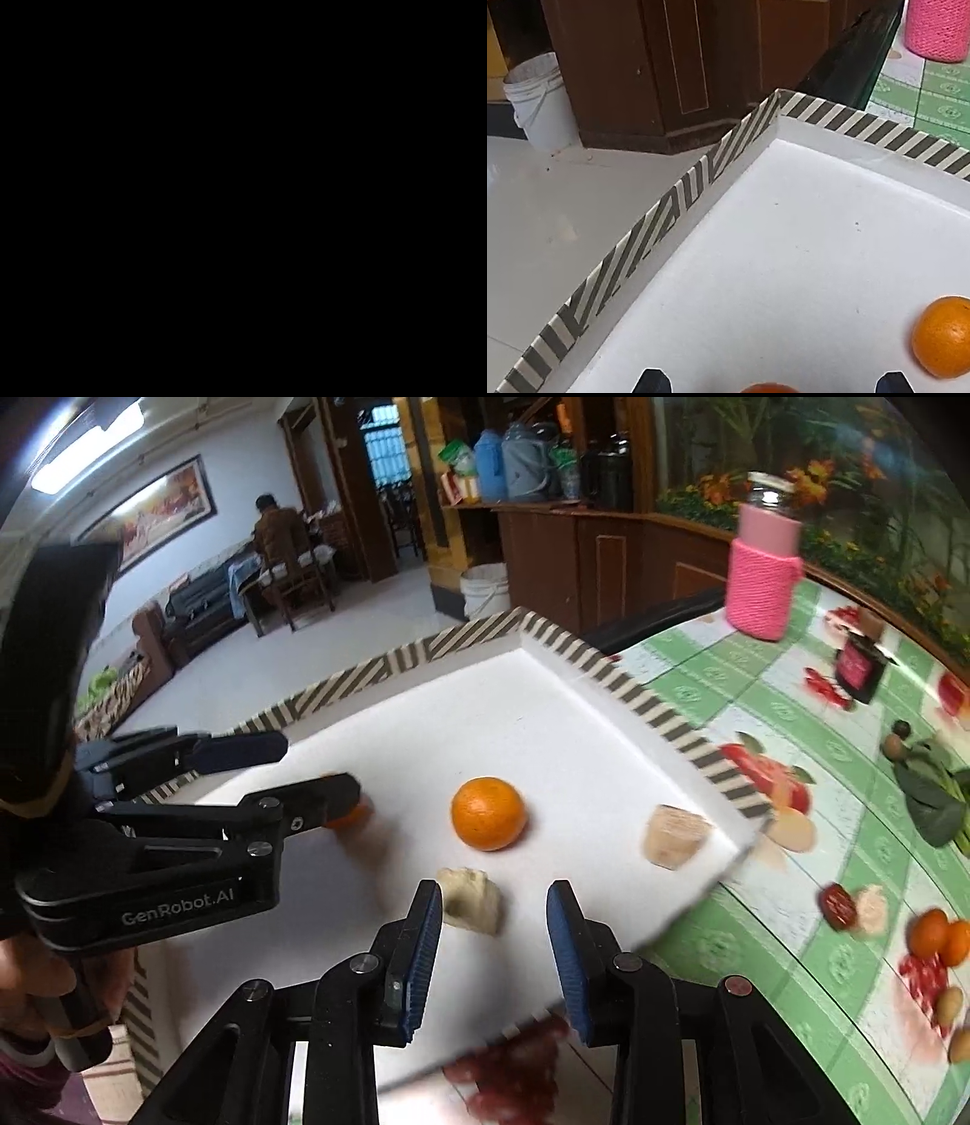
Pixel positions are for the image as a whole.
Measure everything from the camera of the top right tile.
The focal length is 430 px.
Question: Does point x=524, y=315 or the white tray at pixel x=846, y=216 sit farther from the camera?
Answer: point x=524, y=315

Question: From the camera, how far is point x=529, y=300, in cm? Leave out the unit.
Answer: 117.0

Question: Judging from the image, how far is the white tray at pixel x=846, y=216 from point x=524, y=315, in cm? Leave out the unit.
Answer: 117.4

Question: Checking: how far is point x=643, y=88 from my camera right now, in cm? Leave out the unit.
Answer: 144.2

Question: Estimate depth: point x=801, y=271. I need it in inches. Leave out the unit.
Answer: 7.7

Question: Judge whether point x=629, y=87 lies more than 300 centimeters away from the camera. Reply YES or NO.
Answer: NO

